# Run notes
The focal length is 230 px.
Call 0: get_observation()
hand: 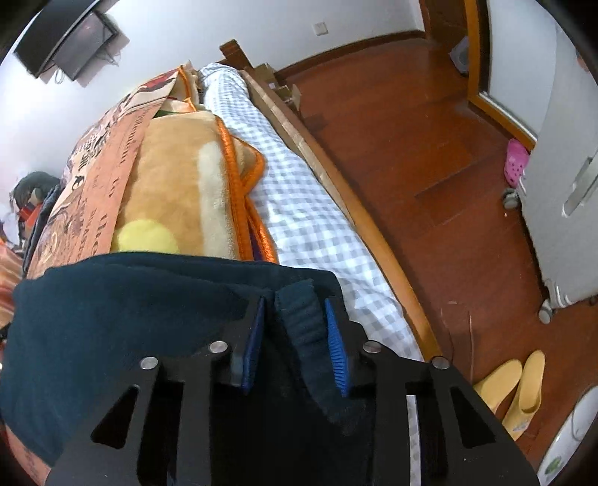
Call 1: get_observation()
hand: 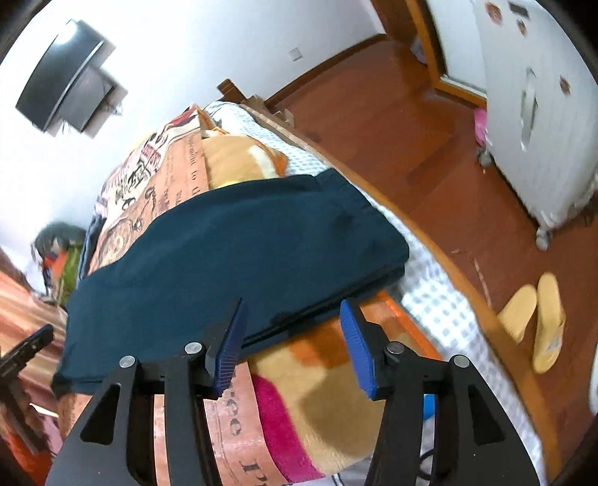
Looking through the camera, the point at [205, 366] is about 6.9 cm away.
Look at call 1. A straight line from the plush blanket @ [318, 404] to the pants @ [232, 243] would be 14.1 cm long.
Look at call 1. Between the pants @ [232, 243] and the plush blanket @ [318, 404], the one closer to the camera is the plush blanket.
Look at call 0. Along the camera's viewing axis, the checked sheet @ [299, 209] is 21.4 cm out.
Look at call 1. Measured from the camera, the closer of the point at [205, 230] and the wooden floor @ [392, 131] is the point at [205, 230].
